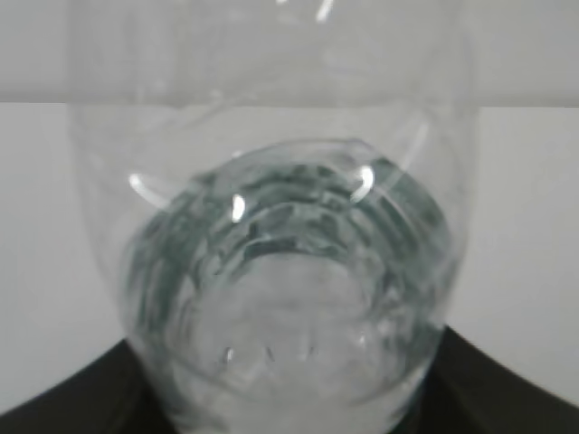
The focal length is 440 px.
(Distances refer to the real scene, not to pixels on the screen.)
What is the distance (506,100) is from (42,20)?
0.409m

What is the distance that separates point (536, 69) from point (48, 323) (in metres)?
0.379

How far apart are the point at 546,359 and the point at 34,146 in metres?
0.395

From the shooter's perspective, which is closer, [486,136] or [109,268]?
[109,268]

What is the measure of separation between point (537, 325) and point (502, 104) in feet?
0.782

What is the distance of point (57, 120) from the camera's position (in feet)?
1.376

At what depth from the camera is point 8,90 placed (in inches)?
17.90

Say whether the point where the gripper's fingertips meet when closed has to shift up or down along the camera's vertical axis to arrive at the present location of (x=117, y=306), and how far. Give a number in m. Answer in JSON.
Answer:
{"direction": "down", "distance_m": 0.029}

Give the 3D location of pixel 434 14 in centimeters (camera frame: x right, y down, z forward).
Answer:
(10.9, -14.2, 34.2)

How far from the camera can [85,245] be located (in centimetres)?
27.1

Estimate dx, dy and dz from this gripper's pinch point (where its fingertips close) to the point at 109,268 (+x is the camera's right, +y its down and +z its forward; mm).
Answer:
(-99, 12, 124)

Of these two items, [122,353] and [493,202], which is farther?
[493,202]

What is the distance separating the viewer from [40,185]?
1.084 ft

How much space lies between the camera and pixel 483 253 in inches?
9.29

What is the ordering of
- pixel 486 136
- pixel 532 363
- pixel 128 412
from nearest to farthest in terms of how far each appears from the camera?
pixel 128 412 < pixel 532 363 < pixel 486 136

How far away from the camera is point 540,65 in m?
0.352

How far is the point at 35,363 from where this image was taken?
0.206 m

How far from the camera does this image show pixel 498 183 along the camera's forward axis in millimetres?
284

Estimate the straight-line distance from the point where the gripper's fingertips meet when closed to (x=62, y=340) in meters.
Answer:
0.150

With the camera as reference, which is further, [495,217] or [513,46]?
[513,46]

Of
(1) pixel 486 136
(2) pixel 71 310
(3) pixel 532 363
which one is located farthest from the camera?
(1) pixel 486 136

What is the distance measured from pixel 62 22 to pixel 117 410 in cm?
41.7

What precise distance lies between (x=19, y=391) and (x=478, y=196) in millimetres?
262

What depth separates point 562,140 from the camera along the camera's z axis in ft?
1.038

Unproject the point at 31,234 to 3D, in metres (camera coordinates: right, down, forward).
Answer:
(-0.166, 0.022, 0.284)

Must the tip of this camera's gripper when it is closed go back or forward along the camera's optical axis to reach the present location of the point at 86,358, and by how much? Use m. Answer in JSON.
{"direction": "forward", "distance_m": 0.085}

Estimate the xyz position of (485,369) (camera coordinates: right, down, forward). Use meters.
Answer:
(0.033, 0.029, 0.076)
